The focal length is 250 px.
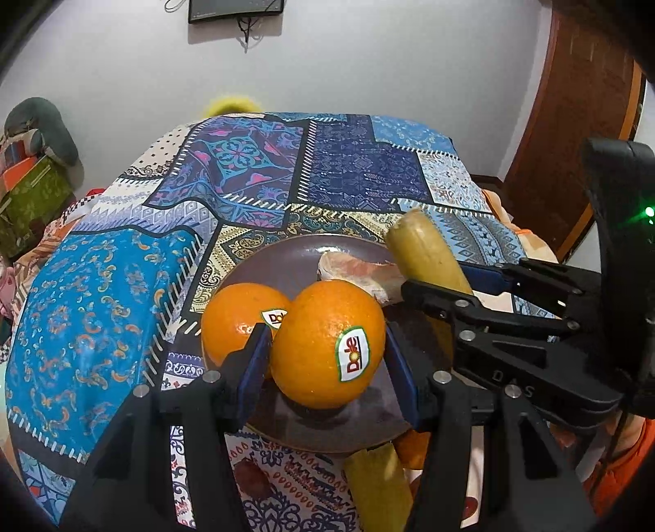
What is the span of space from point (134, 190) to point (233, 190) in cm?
15.6

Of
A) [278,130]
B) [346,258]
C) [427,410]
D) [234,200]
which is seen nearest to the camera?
[427,410]

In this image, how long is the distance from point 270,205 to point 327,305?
242mm

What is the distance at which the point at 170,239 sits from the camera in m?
0.21

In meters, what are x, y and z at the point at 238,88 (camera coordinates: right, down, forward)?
(-0.408, -0.795, 0.885)

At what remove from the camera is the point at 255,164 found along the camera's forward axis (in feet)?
1.13

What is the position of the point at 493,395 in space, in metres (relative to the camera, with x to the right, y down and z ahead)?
(0.056, 0.045, 0.063)

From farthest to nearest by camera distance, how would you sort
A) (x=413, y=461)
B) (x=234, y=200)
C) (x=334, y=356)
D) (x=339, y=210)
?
(x=339, y=210) > (x=234, y=200) > (x=413, y=461) > (x=334, y=356)

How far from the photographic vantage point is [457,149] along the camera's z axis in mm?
1495

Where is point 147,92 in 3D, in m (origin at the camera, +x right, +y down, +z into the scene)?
(-0.816, -0.774, 0.710)

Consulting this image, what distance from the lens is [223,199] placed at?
0.29 metres

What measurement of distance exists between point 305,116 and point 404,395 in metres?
0.54

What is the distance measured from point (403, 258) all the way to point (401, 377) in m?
0.09

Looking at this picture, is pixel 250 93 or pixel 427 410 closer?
pixel 427 410

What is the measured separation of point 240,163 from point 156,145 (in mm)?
170

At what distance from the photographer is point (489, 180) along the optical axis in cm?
180.3

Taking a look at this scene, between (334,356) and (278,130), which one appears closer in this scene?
(334,356)

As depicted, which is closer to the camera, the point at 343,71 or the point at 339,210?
the point at 339,210

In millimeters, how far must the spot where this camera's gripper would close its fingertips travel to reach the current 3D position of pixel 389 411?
79

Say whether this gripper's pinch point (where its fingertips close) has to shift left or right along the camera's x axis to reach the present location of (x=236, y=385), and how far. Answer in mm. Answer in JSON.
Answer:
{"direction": "left", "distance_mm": 30}

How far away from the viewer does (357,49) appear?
87.0cm

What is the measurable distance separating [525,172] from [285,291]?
2186 mm

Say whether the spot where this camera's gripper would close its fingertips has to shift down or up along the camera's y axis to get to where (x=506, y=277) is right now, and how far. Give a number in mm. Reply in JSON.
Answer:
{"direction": "up", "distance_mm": 26}

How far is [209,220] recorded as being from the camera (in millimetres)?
250

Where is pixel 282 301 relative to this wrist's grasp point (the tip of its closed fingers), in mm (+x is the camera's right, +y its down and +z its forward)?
(-29, -11, 25)

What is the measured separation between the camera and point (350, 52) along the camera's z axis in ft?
2.89

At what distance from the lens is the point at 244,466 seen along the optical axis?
0.380ft
